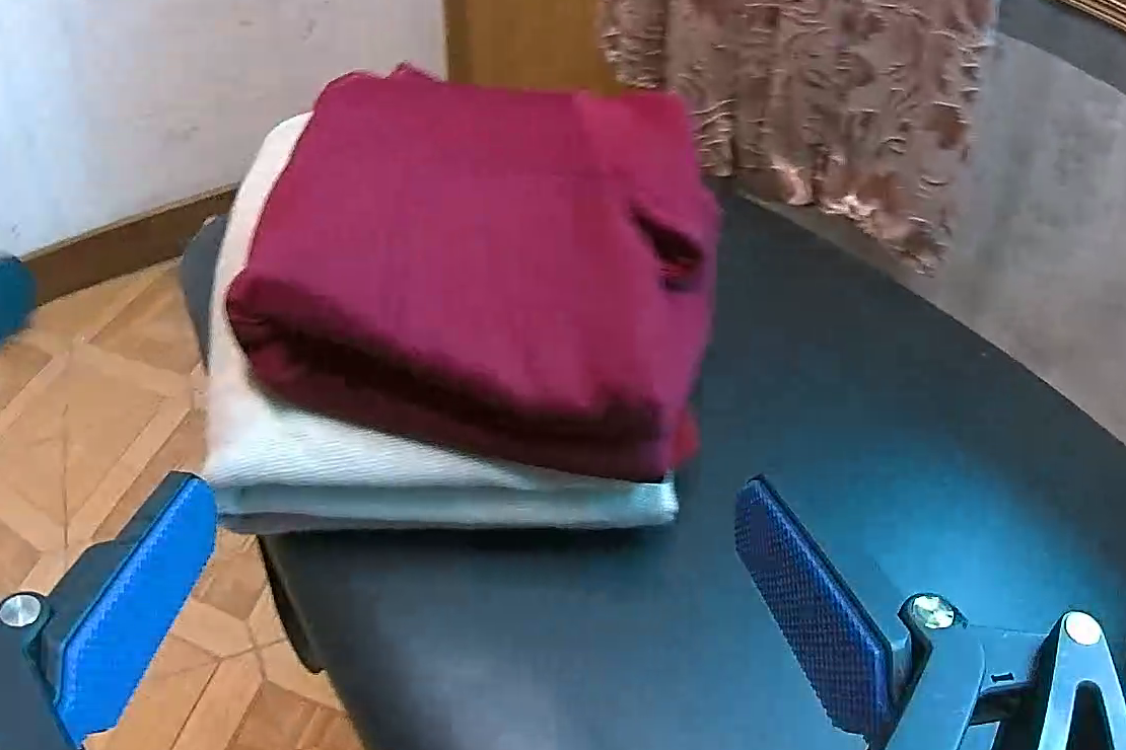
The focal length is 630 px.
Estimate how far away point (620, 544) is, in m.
0.30
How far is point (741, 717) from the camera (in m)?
0.22
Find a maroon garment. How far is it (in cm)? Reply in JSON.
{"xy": [472, 270], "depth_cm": 27.4}
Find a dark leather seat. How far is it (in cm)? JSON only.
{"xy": [584, 714], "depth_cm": 23.1}
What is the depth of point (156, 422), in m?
1.16
